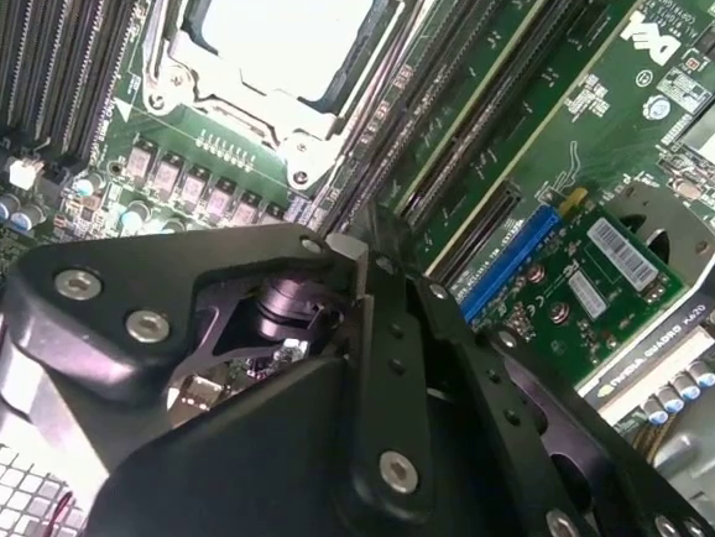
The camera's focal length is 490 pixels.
> Quick one: depth of the socket at (286, 26)? (Unit: millimetres) Roughly is fine. Answer in a sentence.
It's roughly 147 mm from the lens.
> How much larger is the depth of the spot at (277, 208) than that of the spot at (554, 45)? (Unit: millimetres) Roughly is fine. Tell me briefly.
37 mm, approximately.
> Which object has the greater depth, the spot at (622, 486) or the spot at (538, 77)? Answer in a sentence.
I think the spot at (538, 77).
> How far does the camera sit from the spot at (474, 191)? (Unit: millimetres) Roughly is fine. Tell me briefly.
164 mm or so.
